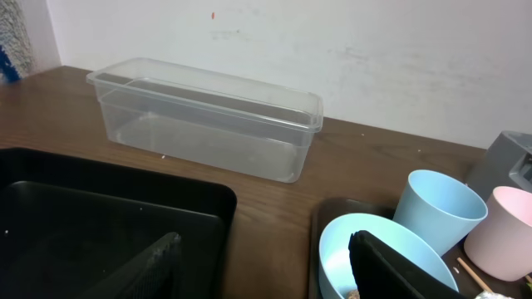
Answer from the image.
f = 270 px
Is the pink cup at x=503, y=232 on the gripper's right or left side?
right
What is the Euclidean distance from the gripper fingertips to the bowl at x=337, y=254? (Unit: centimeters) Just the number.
21.4
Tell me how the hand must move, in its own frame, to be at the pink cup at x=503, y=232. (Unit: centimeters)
24.3 right; 12.6 down; 13.9 forward
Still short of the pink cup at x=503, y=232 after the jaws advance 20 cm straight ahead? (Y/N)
N
